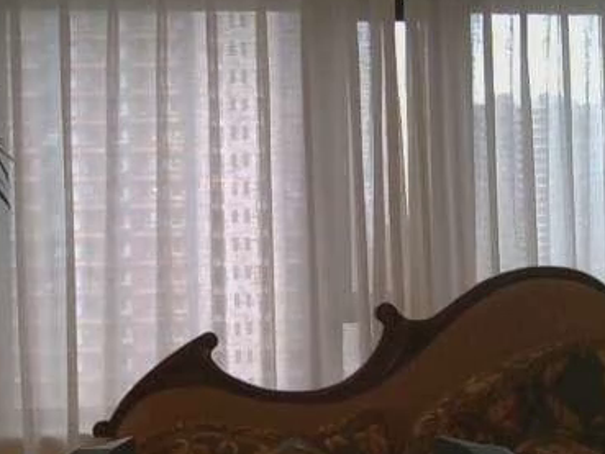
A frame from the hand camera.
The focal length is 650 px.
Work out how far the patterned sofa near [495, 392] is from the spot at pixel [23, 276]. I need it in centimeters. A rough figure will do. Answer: ~175 cm
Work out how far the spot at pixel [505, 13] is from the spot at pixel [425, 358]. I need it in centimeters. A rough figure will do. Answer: ~160 cm
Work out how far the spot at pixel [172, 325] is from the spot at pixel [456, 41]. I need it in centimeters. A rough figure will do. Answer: ~163 cm
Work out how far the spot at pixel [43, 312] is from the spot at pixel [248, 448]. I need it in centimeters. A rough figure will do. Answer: ~117 cm
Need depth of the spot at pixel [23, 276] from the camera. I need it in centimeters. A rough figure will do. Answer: ~241 cm
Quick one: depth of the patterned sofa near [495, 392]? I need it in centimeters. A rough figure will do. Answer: ~175 cm
